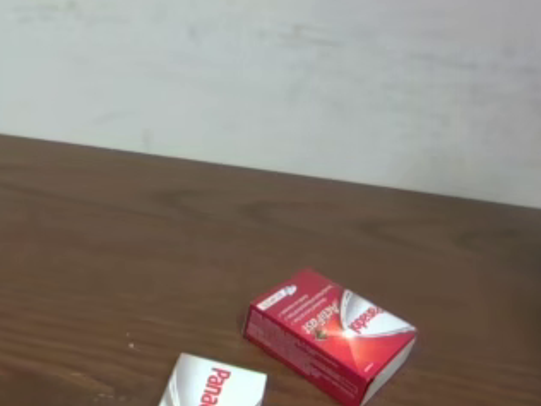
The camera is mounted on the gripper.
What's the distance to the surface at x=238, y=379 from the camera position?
around 298 mm
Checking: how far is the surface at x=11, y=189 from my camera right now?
around 481 mm
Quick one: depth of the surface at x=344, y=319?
around 362 mm
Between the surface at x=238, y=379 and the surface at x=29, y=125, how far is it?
around 415 mm
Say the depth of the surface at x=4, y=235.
around 416 mm
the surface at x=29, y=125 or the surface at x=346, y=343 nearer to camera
the surface at x=346, y=343
